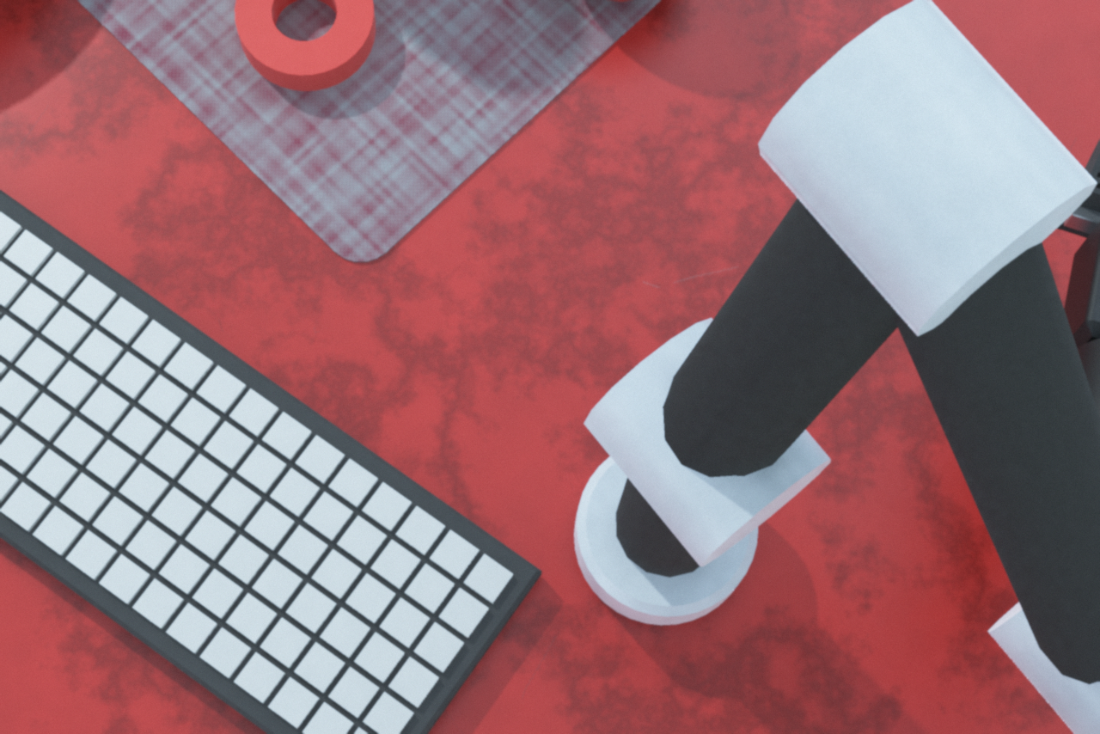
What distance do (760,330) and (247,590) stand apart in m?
0.359

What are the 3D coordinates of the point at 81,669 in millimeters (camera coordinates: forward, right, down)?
(867, -212, 136)

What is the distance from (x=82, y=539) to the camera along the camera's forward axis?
865 millimetres

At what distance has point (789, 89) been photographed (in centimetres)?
95.4

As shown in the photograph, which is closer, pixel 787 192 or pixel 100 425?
pixel 100 425

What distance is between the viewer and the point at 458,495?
89.3 cm

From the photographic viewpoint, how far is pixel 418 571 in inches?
34.22

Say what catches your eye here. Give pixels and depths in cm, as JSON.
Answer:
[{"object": "keyboard", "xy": [228, 510], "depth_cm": 87.1}]

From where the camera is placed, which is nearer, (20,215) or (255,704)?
(255,704)

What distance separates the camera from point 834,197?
0.511 m

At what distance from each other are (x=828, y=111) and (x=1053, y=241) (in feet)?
1.532

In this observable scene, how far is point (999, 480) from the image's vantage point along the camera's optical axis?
60.6 centimetres

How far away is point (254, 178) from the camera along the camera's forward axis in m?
0.932

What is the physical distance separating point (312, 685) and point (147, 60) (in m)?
0.320

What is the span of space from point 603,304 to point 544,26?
148 mm

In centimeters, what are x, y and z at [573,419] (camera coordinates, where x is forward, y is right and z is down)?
(90.5, 1.1, 2.5)

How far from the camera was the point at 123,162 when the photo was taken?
933mm

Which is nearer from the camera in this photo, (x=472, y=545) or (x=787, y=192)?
(x=472, y=545)
